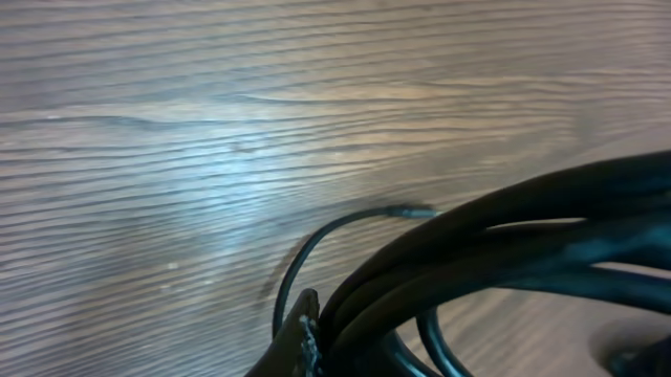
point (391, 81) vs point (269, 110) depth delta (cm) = 4
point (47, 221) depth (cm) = 15
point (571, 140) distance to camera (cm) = 32
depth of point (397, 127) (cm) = 24
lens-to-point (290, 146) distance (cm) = 20
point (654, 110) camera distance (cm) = 40
